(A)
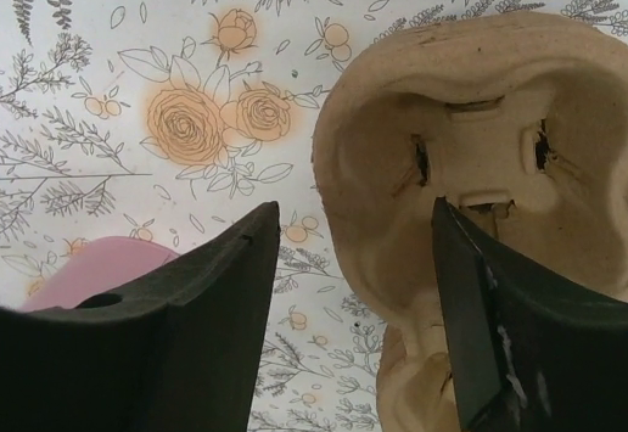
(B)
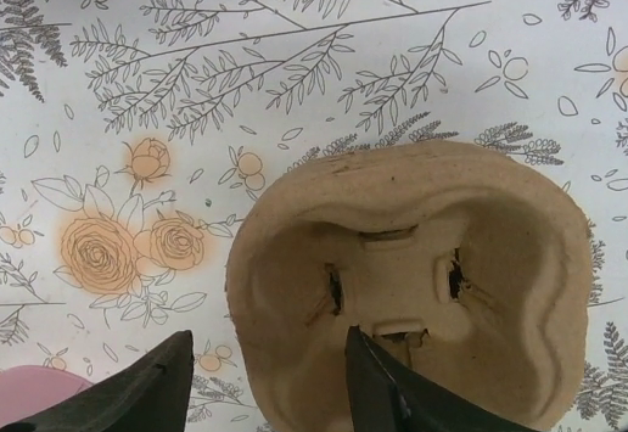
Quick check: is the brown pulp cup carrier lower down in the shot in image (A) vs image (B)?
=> no
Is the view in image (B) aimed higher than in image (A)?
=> yes
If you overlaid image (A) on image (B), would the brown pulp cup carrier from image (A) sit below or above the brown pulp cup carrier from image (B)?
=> above
